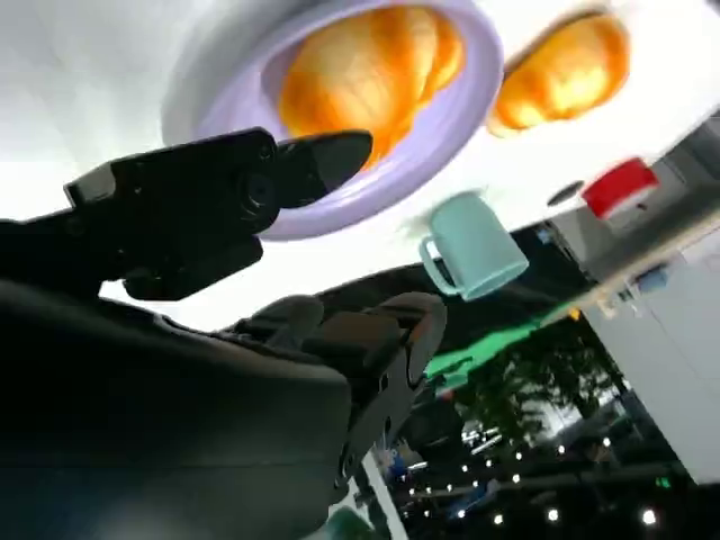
**So how far away from us is the plate located at (450, 125) in this picture (feet)?**
1.1 feet.

**Depth of the surface at (614, 442) from the viewer (feet)?**
14.6 feet.

